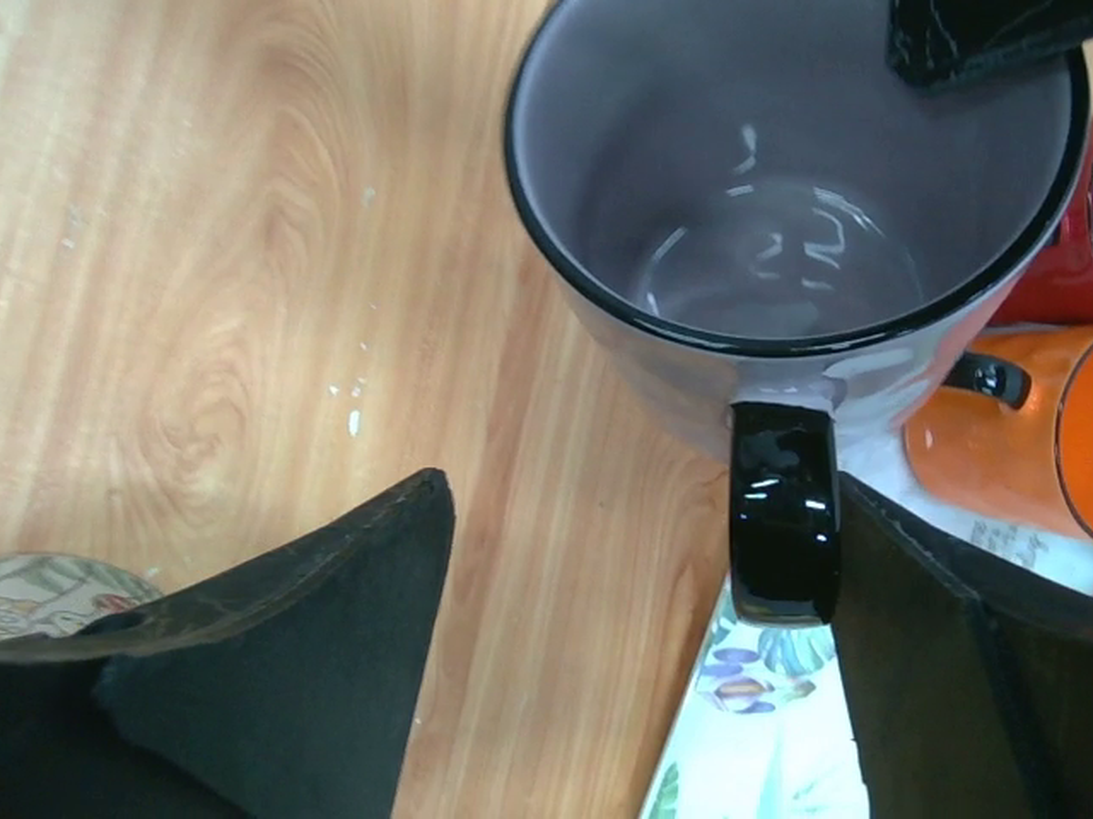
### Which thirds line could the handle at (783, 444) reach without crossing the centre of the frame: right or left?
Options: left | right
right

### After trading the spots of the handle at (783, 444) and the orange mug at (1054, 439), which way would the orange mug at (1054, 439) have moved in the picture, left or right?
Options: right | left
left

